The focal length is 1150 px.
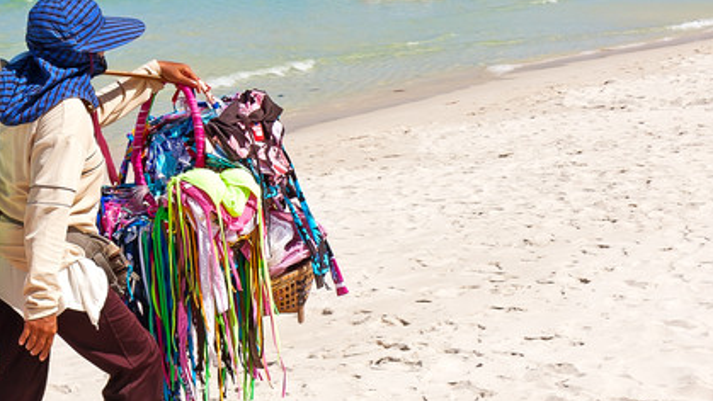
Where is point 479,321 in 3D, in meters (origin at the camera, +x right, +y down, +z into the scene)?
(0.57, 0.57, 5.47)

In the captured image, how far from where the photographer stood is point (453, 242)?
701cm

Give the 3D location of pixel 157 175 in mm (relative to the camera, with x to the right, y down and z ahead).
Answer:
(-692, -86, 3944)

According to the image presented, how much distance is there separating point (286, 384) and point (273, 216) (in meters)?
1.17

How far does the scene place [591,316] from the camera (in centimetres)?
543

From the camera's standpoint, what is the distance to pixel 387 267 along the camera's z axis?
6602 millimetres

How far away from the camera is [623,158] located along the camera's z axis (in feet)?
29.6

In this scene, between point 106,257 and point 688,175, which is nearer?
point 106,257

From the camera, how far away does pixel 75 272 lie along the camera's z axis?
322 centimetres

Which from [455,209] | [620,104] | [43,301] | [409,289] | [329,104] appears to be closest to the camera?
[43,301]

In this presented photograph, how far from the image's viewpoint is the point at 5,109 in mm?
3086

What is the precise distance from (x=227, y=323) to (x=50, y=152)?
3.64ft

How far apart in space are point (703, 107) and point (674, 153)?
2490 millimetres

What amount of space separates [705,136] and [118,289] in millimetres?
7179

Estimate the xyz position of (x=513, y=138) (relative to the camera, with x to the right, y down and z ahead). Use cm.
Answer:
(143, -57, 1063)

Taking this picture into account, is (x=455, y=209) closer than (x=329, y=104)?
Yes

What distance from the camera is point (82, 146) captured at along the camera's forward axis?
3093 mm

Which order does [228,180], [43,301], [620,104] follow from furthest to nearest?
1. [620,104]
2. [228,180]
3. [43,301]

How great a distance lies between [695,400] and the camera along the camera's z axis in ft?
14.3

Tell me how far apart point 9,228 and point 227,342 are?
99 cm

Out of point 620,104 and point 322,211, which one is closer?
point 322,211

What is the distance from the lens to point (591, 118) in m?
11.5

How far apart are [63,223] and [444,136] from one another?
8.36 metres
